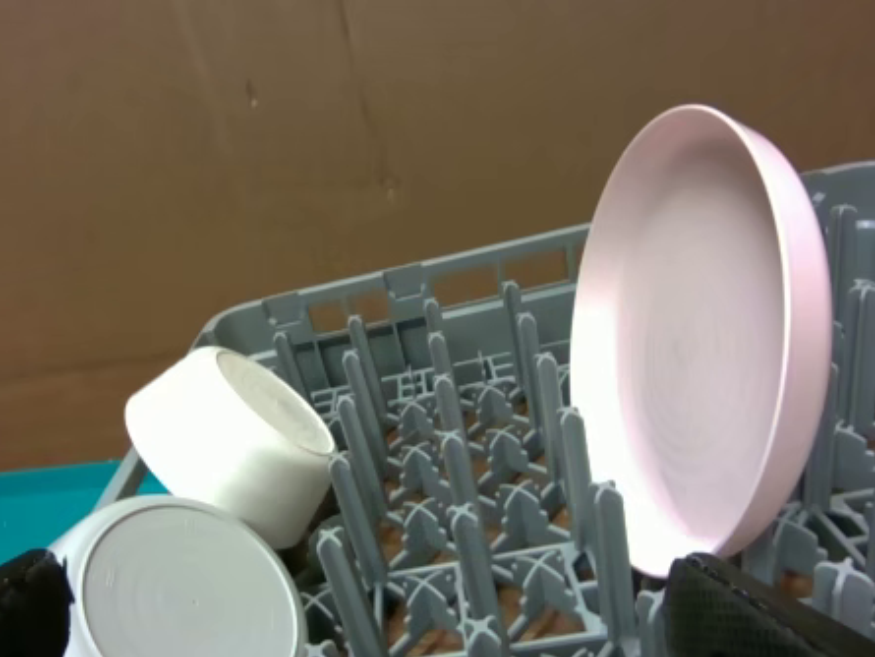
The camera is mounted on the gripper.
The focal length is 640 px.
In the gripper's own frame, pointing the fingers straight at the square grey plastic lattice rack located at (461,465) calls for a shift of 0.05m right and 0.13m down.
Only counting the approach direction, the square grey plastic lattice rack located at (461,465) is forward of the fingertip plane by 0.22m.
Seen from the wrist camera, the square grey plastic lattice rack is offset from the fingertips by 0.05m right.
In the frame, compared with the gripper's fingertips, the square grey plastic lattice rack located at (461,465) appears higher.
